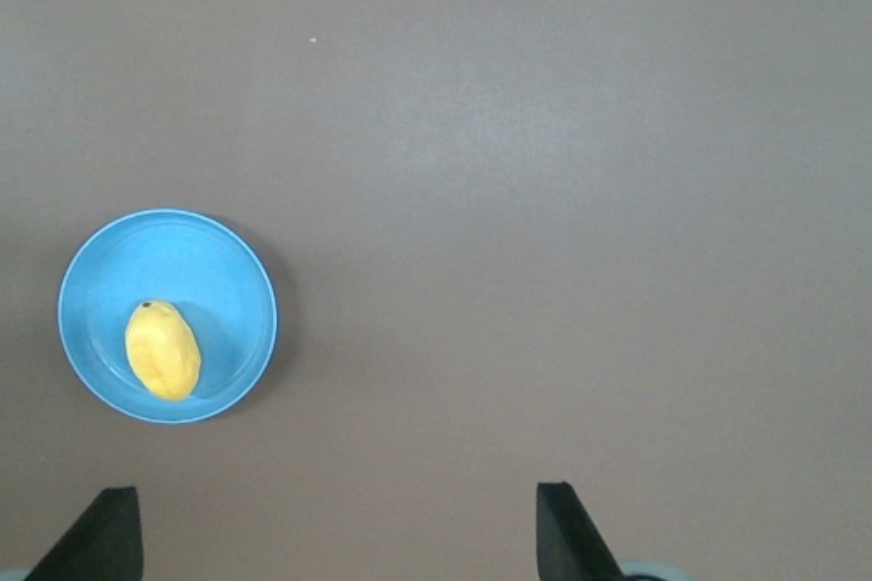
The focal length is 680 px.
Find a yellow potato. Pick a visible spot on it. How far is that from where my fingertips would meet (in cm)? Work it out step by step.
Where the fingertips would meet: pixel (339, 496), depth ≈ 16.4 cm
Yellow potato: pixel (164, 357), depth ≈ 56.9 cm
Forward = object depth - fingertip depth = 56.9 - 16.4 = 40.5 cm
Right of the fingertips ≈ -17.5 cm
Down from the fingertips ≈ 3.0 cm
Straight-line distance = √(forward² + right² + down²) = √(40.5² + (-17.5)² + 3.0²) = 44.2 cm
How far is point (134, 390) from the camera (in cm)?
62.5
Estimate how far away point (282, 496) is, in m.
0.65
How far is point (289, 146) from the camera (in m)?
0.61
